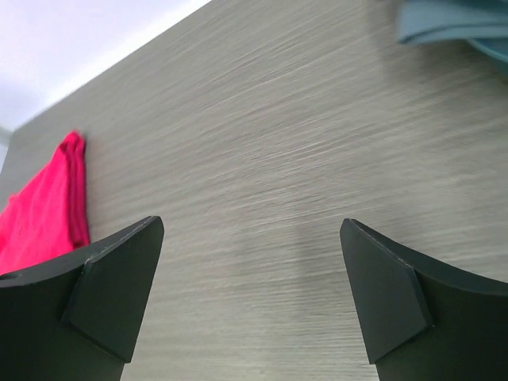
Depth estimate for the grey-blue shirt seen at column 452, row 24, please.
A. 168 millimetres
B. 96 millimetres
A

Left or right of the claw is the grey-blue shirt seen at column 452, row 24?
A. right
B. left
A

